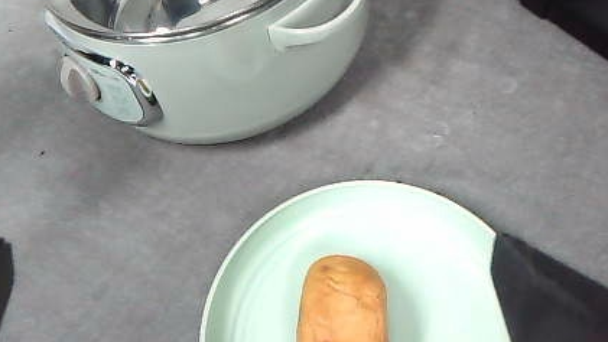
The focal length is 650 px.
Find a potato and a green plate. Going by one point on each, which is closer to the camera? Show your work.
Potato: at (342, 335), depth ≈ 35.8 cm
Green plate: at (458, 261), depth ≈ 41.4 cm
Comparison: 35.8 < 41.4
Closer to the camera: potato
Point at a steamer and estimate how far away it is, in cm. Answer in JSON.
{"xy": [210, 2], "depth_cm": 59.3}
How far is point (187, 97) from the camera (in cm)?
45.1
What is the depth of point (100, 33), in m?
0.439
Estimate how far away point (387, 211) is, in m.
0.439
